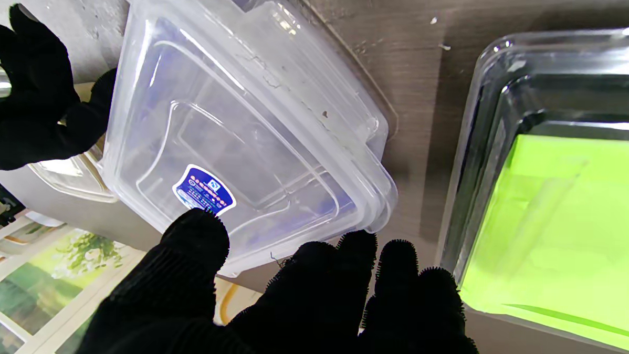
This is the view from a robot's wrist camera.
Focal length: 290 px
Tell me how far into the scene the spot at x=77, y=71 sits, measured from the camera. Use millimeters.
~266 mm.

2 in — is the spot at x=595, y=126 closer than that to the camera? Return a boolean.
False

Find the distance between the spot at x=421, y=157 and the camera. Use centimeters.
~18.4 cm.

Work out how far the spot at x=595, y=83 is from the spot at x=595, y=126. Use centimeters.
~1.6 cm.

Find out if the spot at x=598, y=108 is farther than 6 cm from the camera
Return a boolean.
True

